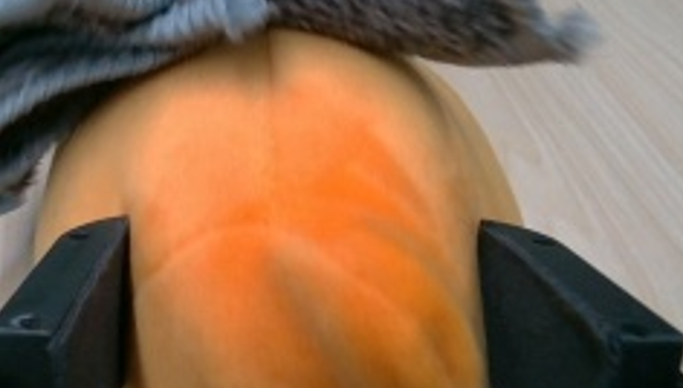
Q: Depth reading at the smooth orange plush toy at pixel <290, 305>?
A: 8.1 cm
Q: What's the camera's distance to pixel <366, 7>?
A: 9.9 cm
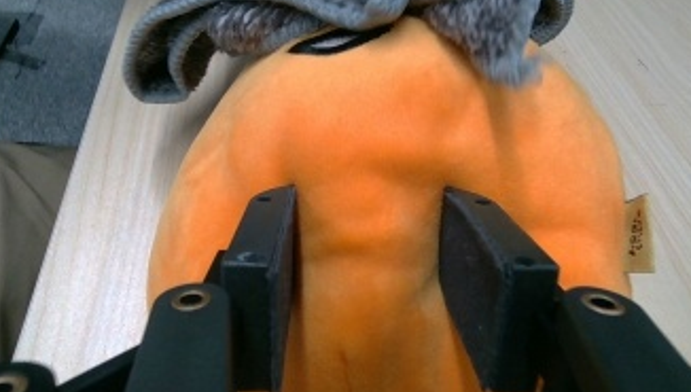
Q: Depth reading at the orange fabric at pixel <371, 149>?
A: 9.6 cm
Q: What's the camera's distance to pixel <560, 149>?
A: 10.1 cm
